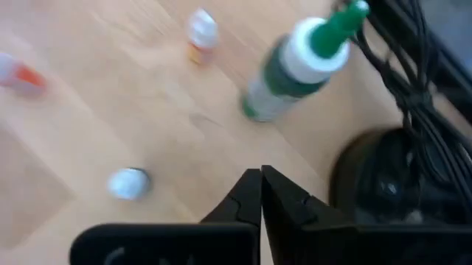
Query: If the tiny bottle at pixel (130, 182) were stacked directly on top of the green-tipped bottle at pixel (290, 73), which way would the tiny bottle at pixel (130, 182) have to shift sideways in the image: left or right?
Result: right
Query: Does nudging the green-tipped bottle at pixel (290, 73) on its left side, as the camera sees it, move it closer or farther, relative to the tiny bottle at pixel (130, 182)?
Result: farther
Query: After a quarter turn clockwise of the image, which of the green-tipped bottle at pixel (290, 73) or the tiny bottle at pixel (130, 182) lies closer to the right edge?
Result: the green-tipped bottle
